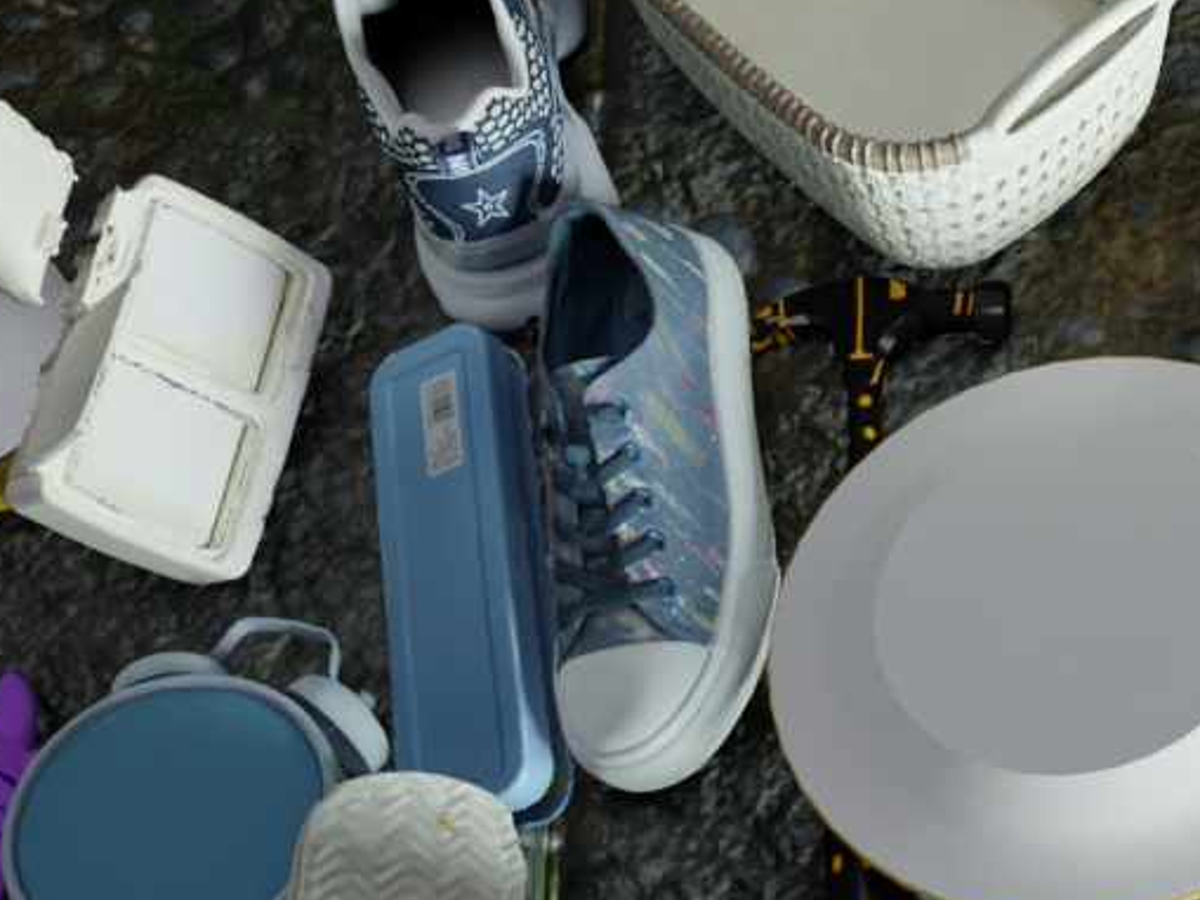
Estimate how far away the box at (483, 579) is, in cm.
85.2
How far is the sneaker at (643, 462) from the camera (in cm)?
81.3
